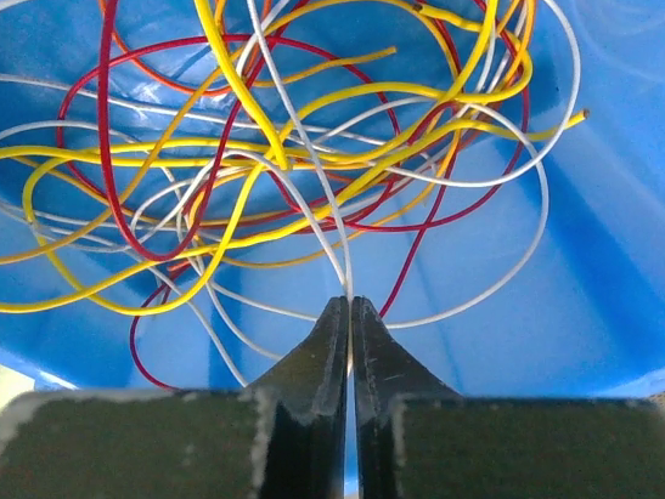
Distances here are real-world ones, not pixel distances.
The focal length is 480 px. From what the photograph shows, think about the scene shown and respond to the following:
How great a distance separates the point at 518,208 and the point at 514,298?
33mm

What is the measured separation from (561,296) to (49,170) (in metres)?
0.177

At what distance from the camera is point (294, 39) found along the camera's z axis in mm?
151

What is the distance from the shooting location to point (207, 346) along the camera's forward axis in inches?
7.56

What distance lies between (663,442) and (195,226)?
163 millimetres

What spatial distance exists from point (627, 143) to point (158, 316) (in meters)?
0.187

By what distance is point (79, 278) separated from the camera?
19.3cm

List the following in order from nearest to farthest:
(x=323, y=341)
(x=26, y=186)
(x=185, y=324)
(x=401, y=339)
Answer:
(x=323, y=341) → (x=401, y=339) → (x=26, y=186) → (x=185, y=324)

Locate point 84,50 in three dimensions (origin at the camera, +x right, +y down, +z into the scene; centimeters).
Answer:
(-7.5, -6.0, 14.6)

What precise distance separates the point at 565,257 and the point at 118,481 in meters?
0.141

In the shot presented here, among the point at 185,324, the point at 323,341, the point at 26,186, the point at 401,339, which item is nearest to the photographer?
the point at 323,341

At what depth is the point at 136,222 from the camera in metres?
0.192

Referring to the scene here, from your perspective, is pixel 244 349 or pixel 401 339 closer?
pixel 401 339

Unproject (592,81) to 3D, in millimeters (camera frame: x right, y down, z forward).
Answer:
(75, -48, 132)

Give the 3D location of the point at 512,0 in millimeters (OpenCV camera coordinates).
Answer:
(56, -77, 144)

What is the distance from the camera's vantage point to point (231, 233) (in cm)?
18.4

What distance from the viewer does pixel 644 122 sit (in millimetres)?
118

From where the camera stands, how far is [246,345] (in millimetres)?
185

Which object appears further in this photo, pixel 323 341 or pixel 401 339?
pixel 401 339

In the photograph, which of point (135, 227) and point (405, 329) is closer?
point (405, 329)

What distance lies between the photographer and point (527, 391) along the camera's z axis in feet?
0.419

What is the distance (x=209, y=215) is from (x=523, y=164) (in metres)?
0.122

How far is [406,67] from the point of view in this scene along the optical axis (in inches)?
6.33
